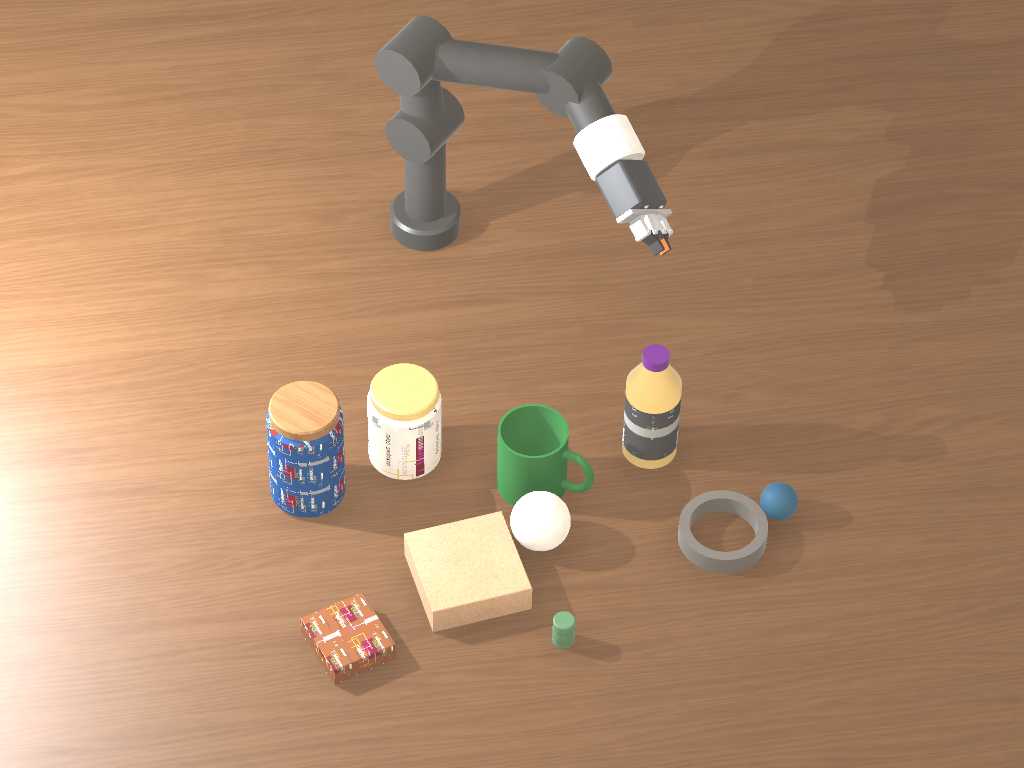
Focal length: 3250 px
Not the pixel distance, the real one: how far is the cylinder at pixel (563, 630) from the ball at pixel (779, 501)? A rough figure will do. About 1 ft
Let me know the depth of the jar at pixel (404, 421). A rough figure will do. About 12 ft
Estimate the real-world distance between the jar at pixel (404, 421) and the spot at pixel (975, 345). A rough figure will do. About 2 ft
